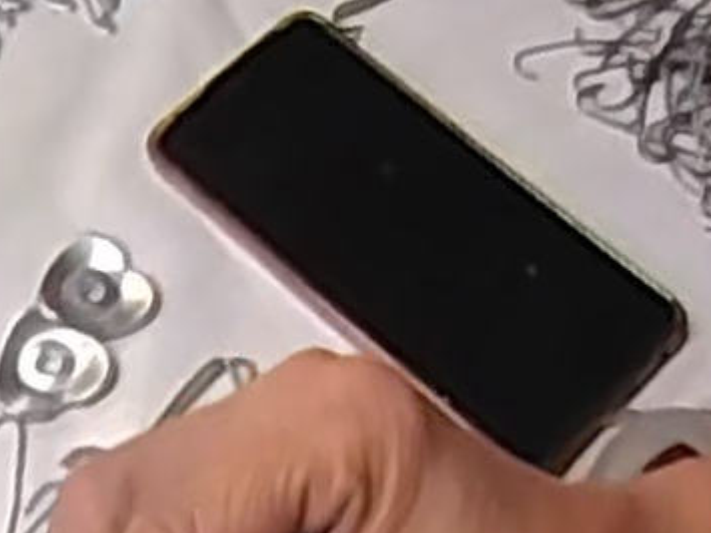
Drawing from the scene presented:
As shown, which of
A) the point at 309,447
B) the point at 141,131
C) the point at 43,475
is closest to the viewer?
the point at 309,447

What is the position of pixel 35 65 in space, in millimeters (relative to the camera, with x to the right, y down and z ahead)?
(-109, -69, 537)

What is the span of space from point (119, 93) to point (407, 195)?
4.13 inches

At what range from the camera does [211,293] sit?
500 millimetres

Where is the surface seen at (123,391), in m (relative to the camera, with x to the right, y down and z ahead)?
(-0.071, 0.038, 0.486)

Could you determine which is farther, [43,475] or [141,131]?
[141,131]

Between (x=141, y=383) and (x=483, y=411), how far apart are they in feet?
0.344

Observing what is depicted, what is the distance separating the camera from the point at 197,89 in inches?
20.71

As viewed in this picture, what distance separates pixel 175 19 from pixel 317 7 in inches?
1.97

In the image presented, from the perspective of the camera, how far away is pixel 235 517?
265 mm

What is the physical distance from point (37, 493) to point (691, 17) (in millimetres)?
274

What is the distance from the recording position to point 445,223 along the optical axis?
50.9 cm

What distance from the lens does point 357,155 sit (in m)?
0.516

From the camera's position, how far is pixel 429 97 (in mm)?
533

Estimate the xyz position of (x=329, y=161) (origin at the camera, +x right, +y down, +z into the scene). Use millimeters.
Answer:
(-8, -34, 513)

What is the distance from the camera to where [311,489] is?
0.889 feet

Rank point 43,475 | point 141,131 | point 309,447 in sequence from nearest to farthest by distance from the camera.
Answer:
point 309,447, point 43,475, point 141,131

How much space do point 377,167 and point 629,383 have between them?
10.5cm

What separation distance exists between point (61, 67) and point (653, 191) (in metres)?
0.203

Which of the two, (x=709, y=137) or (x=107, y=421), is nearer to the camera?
(x=107, y=421)

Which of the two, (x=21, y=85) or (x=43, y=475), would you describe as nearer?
(x=43, y=475)

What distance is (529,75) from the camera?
1.785 ft

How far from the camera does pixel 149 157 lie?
510 millimetres
